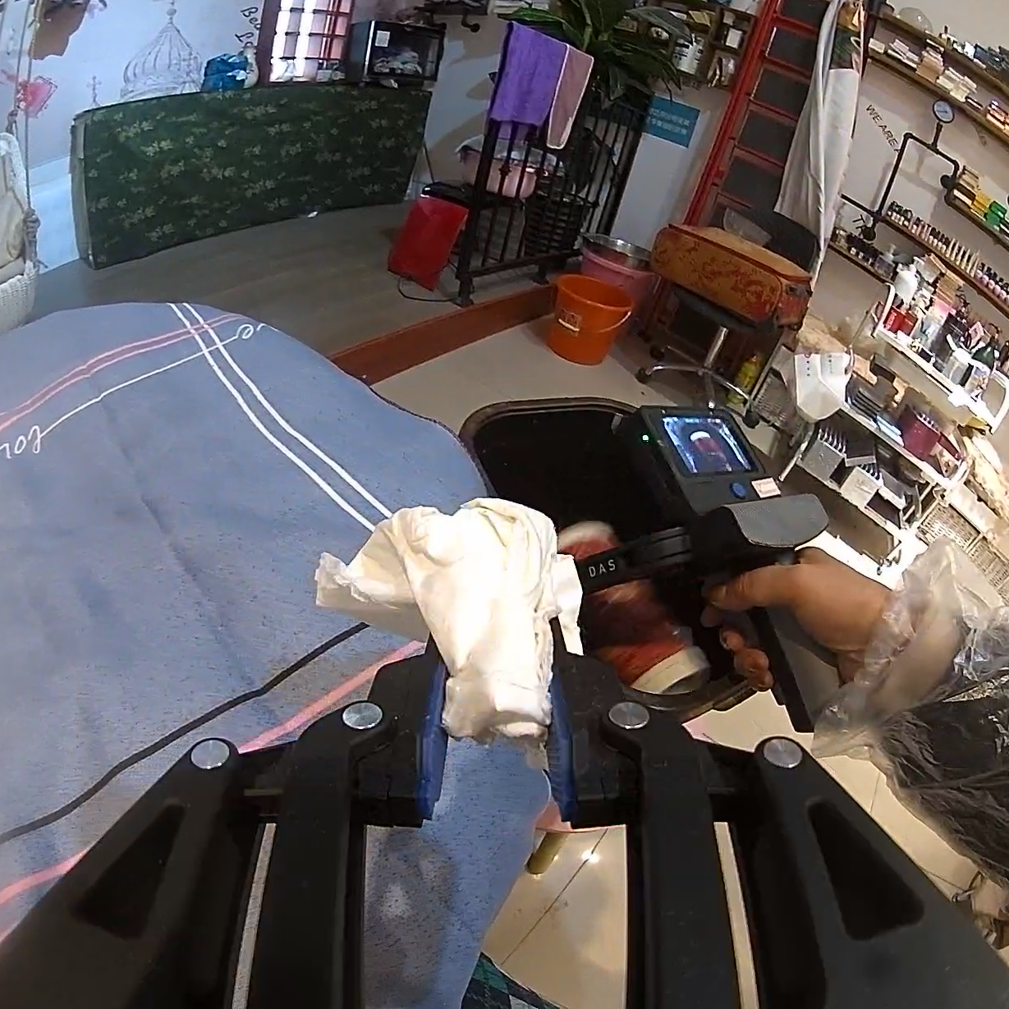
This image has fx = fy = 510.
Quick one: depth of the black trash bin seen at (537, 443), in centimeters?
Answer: The black trash bin seen at (537, 443) sits about 47.5 cm away.
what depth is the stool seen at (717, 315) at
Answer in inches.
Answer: Estimated at 57.5 in.
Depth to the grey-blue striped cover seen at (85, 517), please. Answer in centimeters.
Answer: Close to 21.6 cm.
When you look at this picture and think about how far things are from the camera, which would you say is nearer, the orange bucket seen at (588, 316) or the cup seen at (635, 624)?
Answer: The cup is the nearer one.
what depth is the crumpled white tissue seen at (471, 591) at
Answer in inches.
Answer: It's about 4.5 in away.
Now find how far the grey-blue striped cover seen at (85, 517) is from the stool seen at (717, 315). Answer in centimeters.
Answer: roughly 167.8 cm
